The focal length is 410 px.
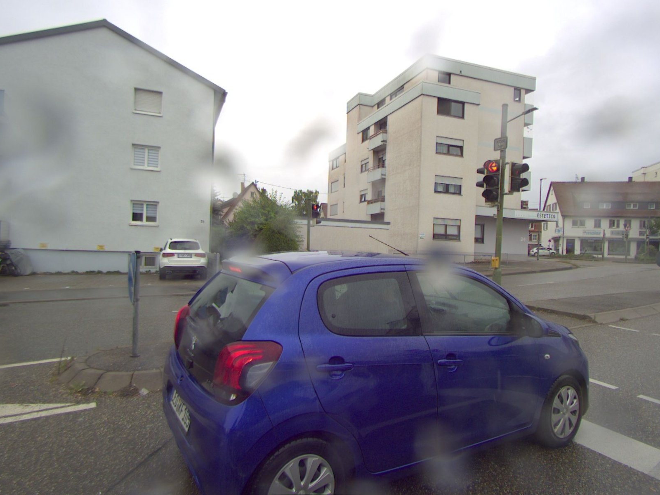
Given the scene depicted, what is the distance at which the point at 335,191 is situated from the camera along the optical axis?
163ft

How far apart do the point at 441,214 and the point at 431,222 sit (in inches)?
41.9

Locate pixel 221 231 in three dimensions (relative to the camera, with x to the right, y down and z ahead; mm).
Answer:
(-9401, -1340, 34712)

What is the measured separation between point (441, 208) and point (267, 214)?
1683 cm

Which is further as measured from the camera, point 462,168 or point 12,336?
point 462,168

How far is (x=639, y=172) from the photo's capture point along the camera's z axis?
7720 centimetres

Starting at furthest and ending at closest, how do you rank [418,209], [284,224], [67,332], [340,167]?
[340,167] → [418,209] → [67,332] → [284,224]

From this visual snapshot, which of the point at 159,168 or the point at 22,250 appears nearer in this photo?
the point at 22,250

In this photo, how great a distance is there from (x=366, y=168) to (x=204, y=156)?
63.7ft

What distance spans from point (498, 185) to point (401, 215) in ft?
76.7

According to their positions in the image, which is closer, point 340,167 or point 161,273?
point 161,273

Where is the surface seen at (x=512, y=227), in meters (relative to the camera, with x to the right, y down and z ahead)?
(15.51, -1.61, 35.19)

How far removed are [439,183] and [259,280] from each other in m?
30.1

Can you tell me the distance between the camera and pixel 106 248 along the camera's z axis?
1902 cm

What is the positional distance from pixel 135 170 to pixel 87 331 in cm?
762

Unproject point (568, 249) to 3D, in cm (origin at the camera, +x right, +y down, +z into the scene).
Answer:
(3741, 29, 6531)

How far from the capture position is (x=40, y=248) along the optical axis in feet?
59.2

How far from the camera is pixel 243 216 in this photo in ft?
60.0

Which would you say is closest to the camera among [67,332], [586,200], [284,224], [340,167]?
[284,224]

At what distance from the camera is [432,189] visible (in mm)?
30070

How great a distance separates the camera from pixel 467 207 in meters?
31.2

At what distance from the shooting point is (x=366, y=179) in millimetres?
36903

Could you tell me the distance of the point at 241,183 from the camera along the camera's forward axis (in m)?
68.1
